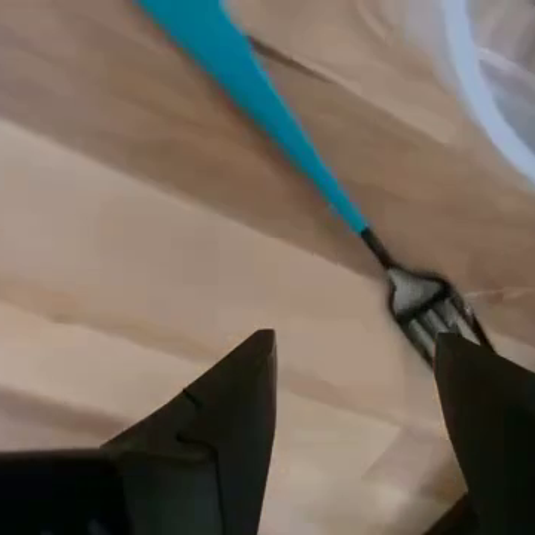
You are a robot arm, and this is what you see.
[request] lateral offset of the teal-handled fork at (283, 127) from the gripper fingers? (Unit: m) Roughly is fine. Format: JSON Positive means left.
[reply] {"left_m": 0.02}
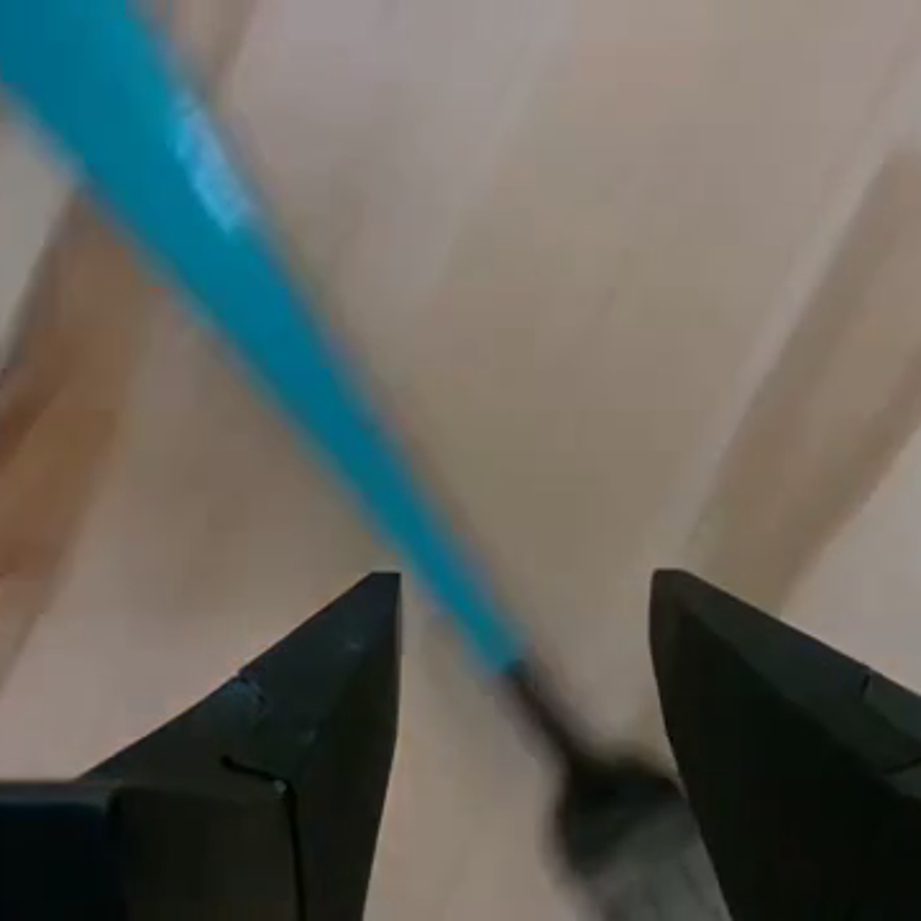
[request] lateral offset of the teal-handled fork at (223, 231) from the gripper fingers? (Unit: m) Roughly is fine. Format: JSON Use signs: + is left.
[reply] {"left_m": 0.04}
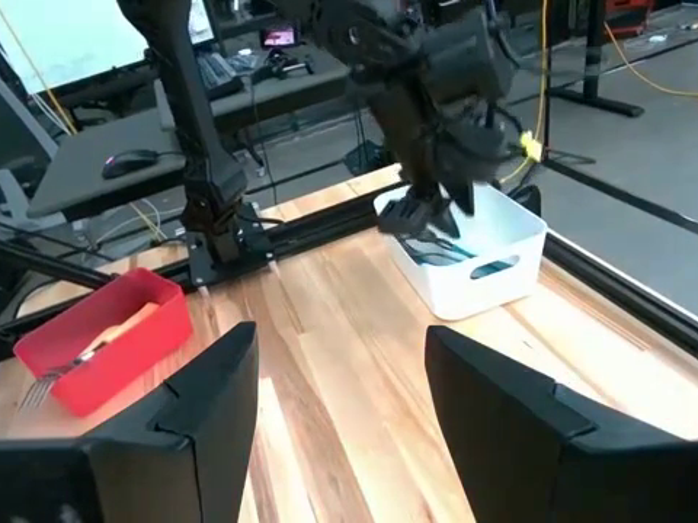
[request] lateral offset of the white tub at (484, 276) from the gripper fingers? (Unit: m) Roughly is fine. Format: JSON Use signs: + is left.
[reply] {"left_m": -0.17}
